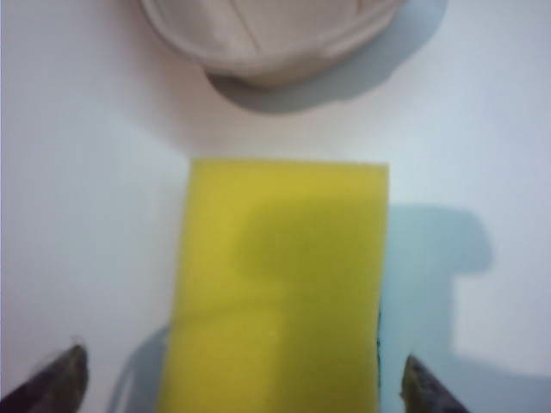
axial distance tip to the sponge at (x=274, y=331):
1.9 centimetres
